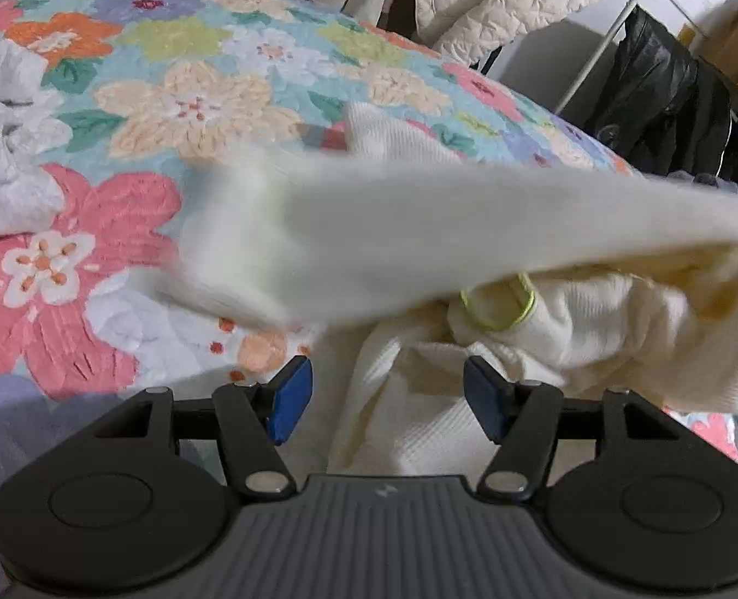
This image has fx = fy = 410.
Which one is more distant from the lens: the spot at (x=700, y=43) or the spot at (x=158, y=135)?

spot at (x=700, y=43)

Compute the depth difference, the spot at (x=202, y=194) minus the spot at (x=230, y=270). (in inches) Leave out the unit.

1.5

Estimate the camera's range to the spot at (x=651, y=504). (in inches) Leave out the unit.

1.9

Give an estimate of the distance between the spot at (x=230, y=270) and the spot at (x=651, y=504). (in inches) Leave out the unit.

7.4

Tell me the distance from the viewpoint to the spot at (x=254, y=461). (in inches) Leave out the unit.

2.8

